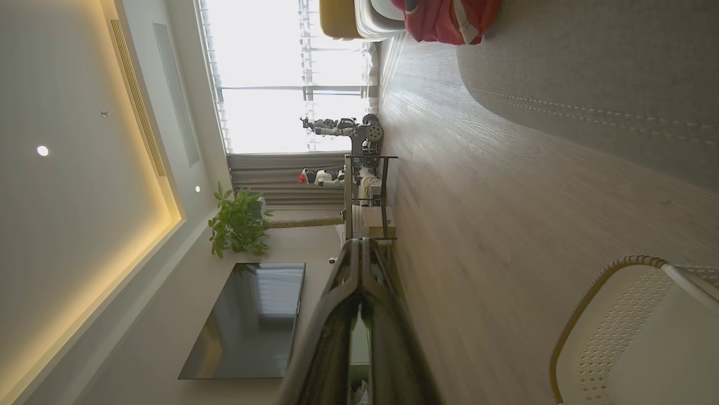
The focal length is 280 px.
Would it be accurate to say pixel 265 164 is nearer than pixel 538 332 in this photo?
No

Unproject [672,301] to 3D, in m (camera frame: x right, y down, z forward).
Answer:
(0.412, 0.129, 0.348)

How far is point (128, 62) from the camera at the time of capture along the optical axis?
2.782 meters

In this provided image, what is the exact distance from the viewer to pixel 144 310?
278.7 cm

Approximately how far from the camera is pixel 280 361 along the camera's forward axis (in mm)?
2258

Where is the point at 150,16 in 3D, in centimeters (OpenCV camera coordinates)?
(-229.5, -206.6, 300.1)

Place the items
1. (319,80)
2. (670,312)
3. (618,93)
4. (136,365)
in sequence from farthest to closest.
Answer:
1. (319,80)
2. (136,365)
3. (670,312)
4. (618,93)

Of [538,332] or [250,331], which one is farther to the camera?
[250,331]

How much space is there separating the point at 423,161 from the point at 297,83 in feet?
8.729

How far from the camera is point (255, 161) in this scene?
4.123 m

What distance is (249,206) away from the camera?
393.3 centimetres

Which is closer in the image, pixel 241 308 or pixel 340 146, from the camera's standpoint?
pixel 241 308

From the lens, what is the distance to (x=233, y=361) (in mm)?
2325

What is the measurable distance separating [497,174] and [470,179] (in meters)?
0.192

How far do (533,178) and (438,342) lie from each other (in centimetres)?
121.9

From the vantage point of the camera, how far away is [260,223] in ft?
12.762

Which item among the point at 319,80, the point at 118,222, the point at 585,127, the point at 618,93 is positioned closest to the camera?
the point at 618,93

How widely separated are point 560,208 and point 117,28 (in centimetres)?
390.4

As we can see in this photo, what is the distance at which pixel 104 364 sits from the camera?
7.499ft

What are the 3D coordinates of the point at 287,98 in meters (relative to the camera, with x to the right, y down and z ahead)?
(-0.959, -1.421, 3.810)

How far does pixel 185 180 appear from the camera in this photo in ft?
12.106

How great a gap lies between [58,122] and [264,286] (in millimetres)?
2280

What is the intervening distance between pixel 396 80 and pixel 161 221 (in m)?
3.183
